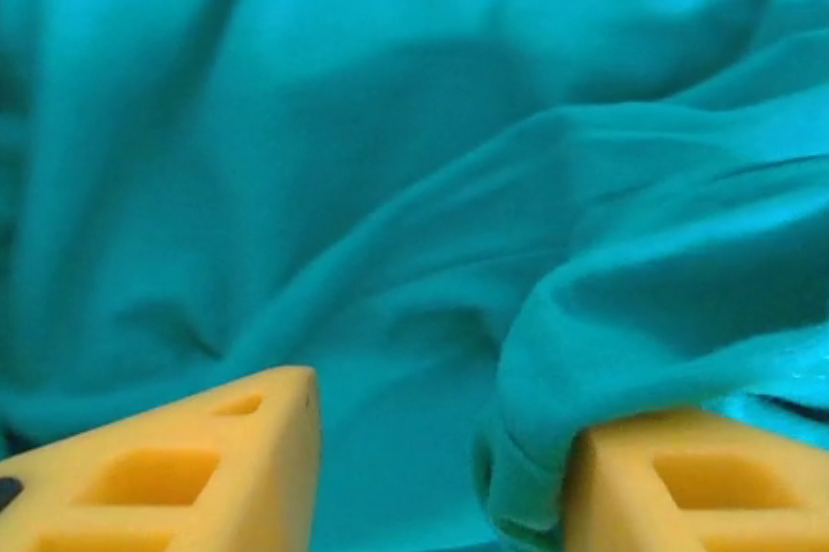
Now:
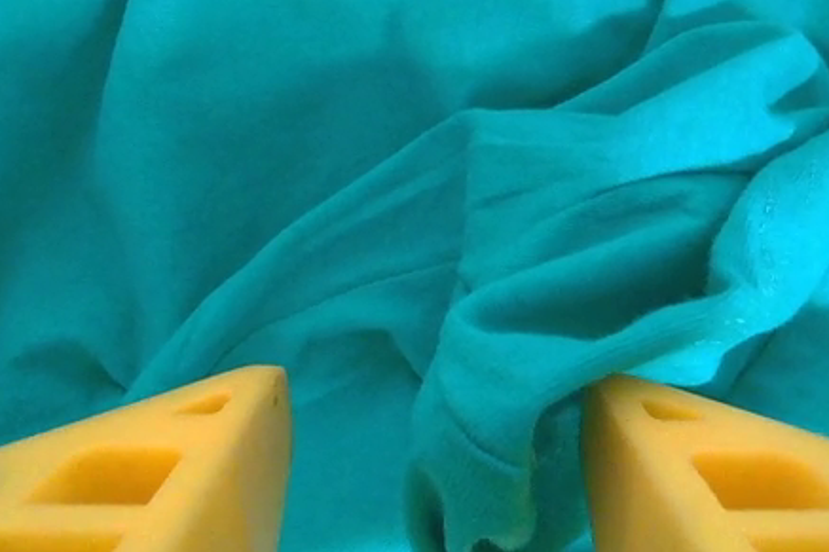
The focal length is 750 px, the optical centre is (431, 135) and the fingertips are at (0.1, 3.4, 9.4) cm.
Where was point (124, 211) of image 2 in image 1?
[227, 178]
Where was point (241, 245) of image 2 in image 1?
[339, 219]
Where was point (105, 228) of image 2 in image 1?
[206, 194]
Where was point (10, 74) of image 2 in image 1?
[129, 38]
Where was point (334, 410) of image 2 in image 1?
[427, 386]
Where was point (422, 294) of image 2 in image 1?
[516, 278]
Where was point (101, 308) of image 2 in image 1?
[198, 271]
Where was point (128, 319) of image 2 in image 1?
[223, 285]
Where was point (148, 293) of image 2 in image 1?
[245, 260]
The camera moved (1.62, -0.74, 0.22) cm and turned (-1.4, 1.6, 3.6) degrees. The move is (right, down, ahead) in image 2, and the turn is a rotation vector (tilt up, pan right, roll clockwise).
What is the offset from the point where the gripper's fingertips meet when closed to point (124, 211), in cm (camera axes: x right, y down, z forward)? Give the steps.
Match in image 1: (227, 178)
Lens distortion: small
Without the rotation = (227, 178) rotated by (1.4, -1.6, -3.6) degrees = (207, 173)
Parallax in x = 207 - 124 = 83 px
Pixels from centre = 207 - 431 = -224 px
Depth = (focal length × move right - pixels from centre × move ahead) / parallax = (750 × 1.62 - (-224) × 0.22) / 83 = (1215 - (-49.28)) / 83 = 1264.28 / 83 = 15.2 cm
Right of the camera = (x - centre x) × depth / focal length = (124 - 431) × 15.2 / 750 = -6.2 cm
Down from the camera = (y - centre y) × depth / focal length = (211 - 135) × 15.2 / 750 = 1.5 cm
Offset = (right, down, depth) - fingertips = (-6.2, 1.5, 15.2) - (0.1, 3.4, 9.4) = (-6.3, -1.9, 5.8) cm
If I closed now, would that point be between the fingertips? no
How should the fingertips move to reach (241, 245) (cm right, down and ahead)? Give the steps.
Match in image 1: (339, 219)
Lens distortion: small
Without the rotation = (339, 219) rotated by (1.4, -1.6, -3.6) degrees = (323, 207)
Parallax in x = 323 - 241 = 82 px
Pixels from centre = 323 - 431 = -108 px
Depth = (focal length × move right - pixels from centre × move ahead) / parallax = (750 × 1.62 - (-108) × 0.22) / 82 = (1215 - (-23.76)) / 82 = 1238.76 / 82 = 15.1 cm
Right of the camera = (x - centre x) × depth / focal length = (241 - 431) × 15.1 / 750 = -3.8 cm
Down from the camera = (y - centre y) × depth / focal length = (245 - 135) × 15.1 / 750 = 2.2 cm
Offset = (right, down, depth) - fingertips = (-3.8, 2.2, 15.1) - (0.1, 3.4, 9.4) = (-3.9, -1.2, 5.7) cm
If I closed now, would that point be between the fingertips? no
